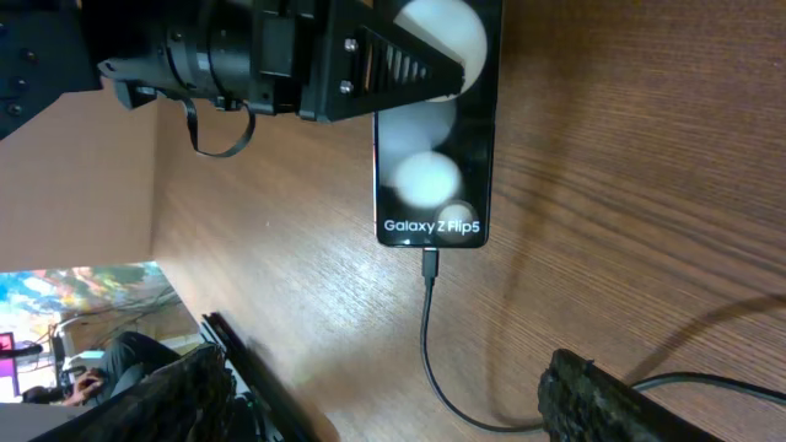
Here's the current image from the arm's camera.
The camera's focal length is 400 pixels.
required lateral move for the phone	Right
the phone depth estimate	8.3 in
